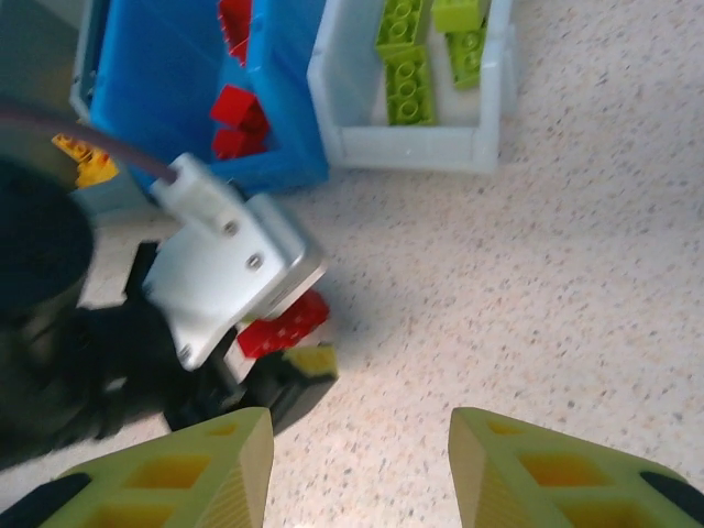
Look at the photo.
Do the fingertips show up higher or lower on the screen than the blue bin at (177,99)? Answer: lower
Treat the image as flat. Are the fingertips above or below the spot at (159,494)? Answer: above
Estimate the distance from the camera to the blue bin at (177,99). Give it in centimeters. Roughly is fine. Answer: 37 cm
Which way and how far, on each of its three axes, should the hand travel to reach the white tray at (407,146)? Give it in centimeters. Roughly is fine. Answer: right: 3 cm / up: 2 cm / forward: 22 cm
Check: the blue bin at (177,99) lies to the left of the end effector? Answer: yep
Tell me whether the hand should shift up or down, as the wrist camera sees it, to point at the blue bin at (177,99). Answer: up
